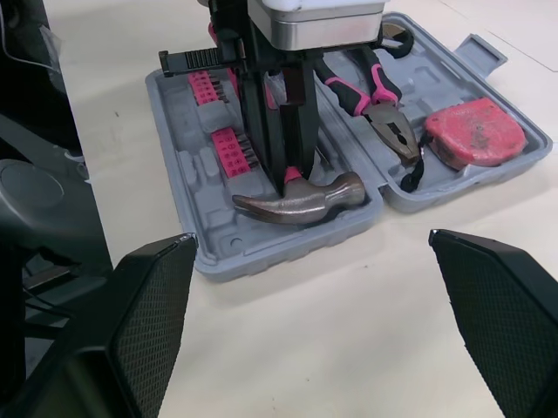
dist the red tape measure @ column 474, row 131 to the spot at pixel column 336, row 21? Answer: 16.4cm
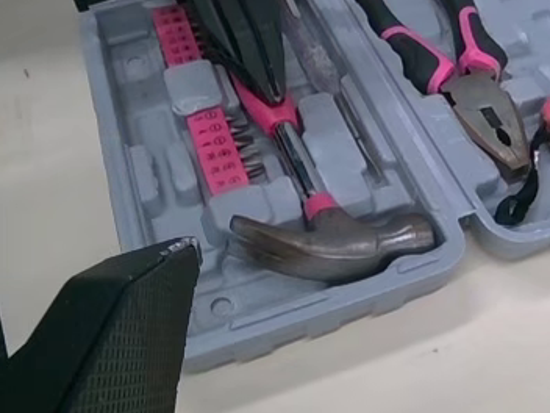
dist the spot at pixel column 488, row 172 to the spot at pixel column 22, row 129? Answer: 21.4cm
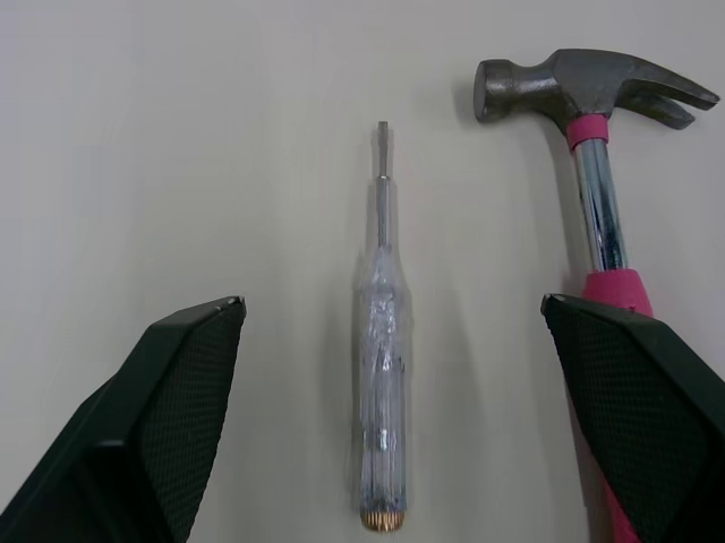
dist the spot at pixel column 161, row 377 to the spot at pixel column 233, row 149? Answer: 11.8cm
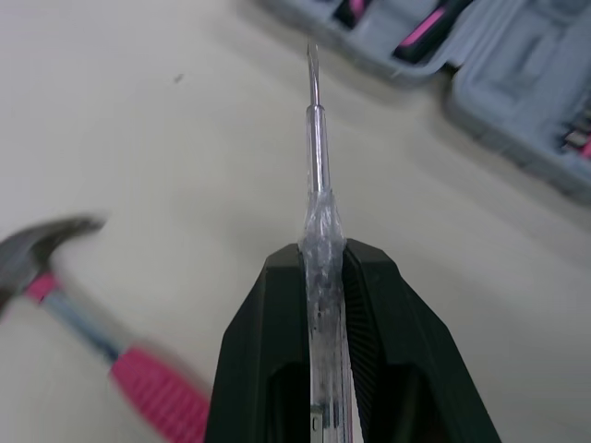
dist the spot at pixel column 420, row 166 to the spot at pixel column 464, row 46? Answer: 6.2cm
